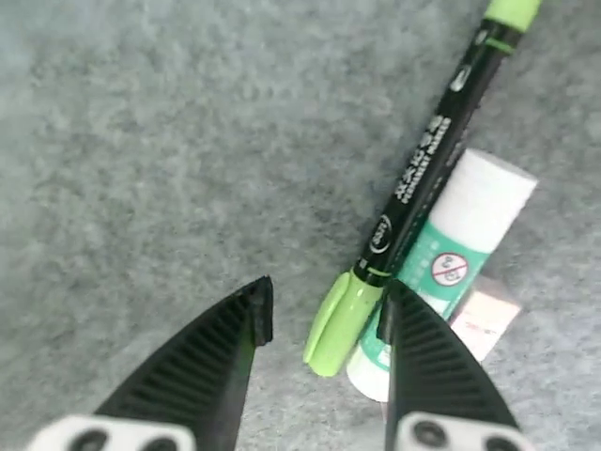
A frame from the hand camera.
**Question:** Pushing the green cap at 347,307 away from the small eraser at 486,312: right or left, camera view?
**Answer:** Left.

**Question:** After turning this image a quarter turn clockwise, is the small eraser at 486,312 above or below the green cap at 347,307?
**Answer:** Below.

